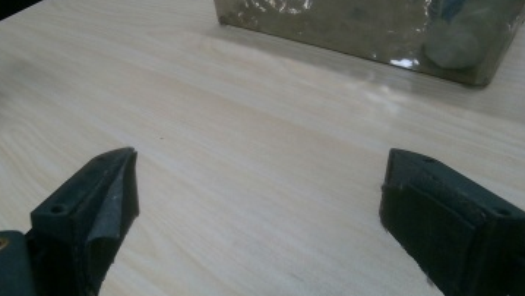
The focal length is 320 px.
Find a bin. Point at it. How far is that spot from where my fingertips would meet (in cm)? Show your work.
Where the fingertips would meet: pixel (254, 166), depth ≈ 11.2 cm
Bin: pixel (375, 16), depth ≈ 23.3 cm
Forward = object depth − fingertip depth = 23.3 − 11.2 = 12.1 cm
Right of the fingertips ≈ 9.9 cm
Down from the fingertips ≈ -10.2 cm
Straight-line distance = √(forward² + right² + down²) = √(12.1² + 9.9² + (-10.2)²) = 18.7 cm
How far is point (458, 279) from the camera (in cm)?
6.9
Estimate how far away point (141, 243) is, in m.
0.185
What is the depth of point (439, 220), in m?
0.074
